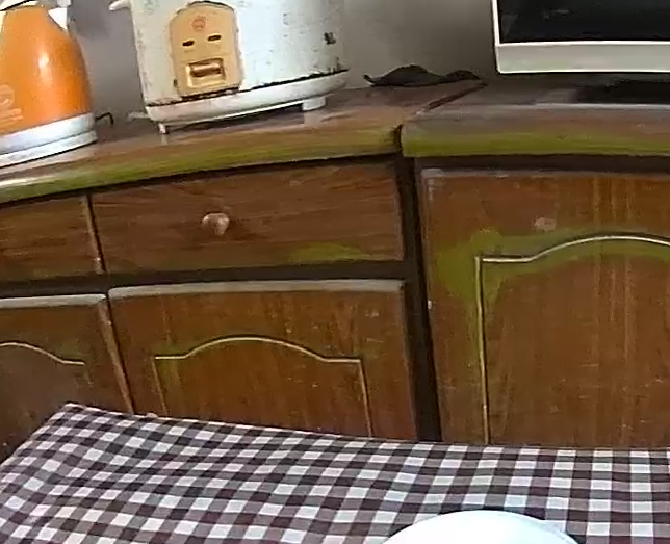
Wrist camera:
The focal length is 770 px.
please estimate depth for the point at (x=367, y=415)
No need to be exact.
=> 82 centimetres
Depth check: which is nearer the camera, the point at (x=278, y=122) or the point at (x=566, y=162)?
=> The point at (x=566, y=162)
depth of the point at (x=566, y=287)
No need to be exact.
=> 68 centimetres
Can you tell me which is farther away, the point at (x=180, y=15) or the point at (x=374, y=488)?
=> The point at (x=180, y=15)
Find the real distance, not the image one, between the point at (x=278, y=122) and the point at (x=374, y=488). No need to be exact.
=> 42 centimetres
From the camera, how far is the point at (x=490, y=328)? No need to be exact.
=> 72 centimetres
